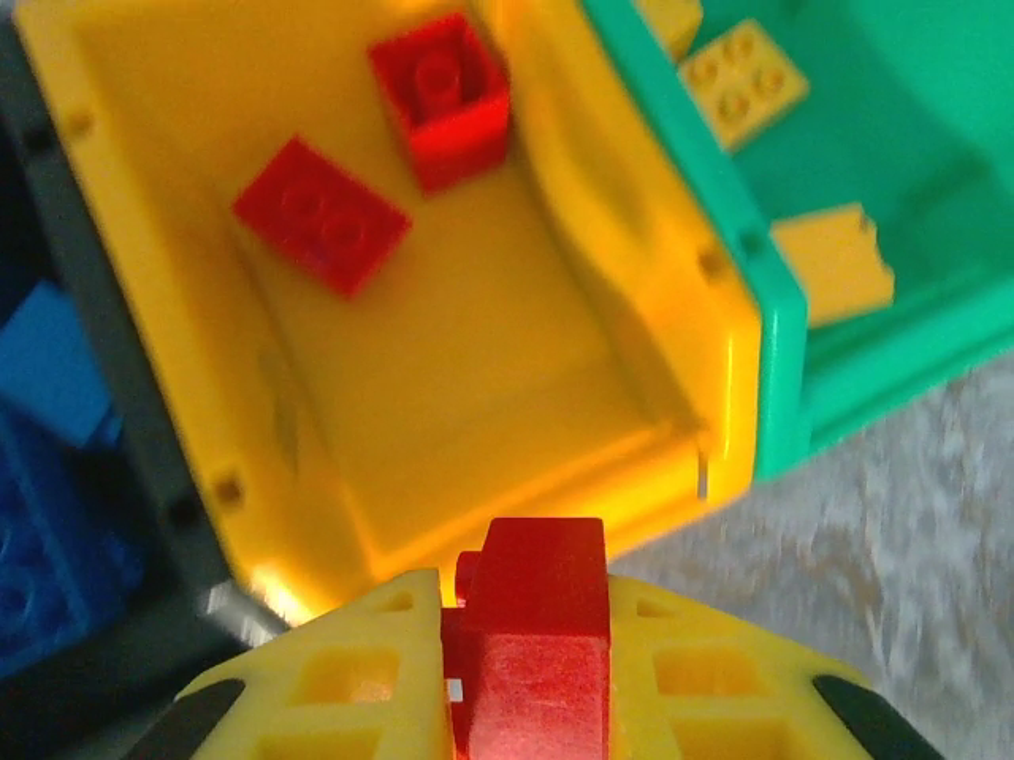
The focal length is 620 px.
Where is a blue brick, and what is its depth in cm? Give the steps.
Pixel: (51, 379)
Endpoints: (18, 307), (76, 446)
Size in pixels = sqrt((76 - 18)**2 + (446 - 307)**2) = 151 px
Actual size ~ 4.4 cm
Distance from the camera = focal length * actual size / size in pixels = 620 * 4.4 / 151 = 18.1 cm
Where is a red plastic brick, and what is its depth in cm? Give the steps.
Pixel: (314, 212)
Endpoints: (261, 174), (381, 262)
Size in pixels = sqrt((381 - 261)**2 + (262 - 174)**2) = 149 px
Actual size ~ 4.6 cm
Distance from the camera = focal length * actual size / size in pixels = 620 * 4.6 / 149 = 19.1 cm
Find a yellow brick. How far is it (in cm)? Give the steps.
Pixel: (745, 83)
Endpoints: (714, 42), (771, 122)
Size in pixels = sqrt((771 - 714)**2 + (122 - 42)**2) = 98 px
Actual size ~ 3.4 cm
Distance from the camera = focal length * actual size / size in pixels = 620 * 3.4 / 98 = 21.5 cm
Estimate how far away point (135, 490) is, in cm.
19.8
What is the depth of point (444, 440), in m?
0.203
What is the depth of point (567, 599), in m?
0.078
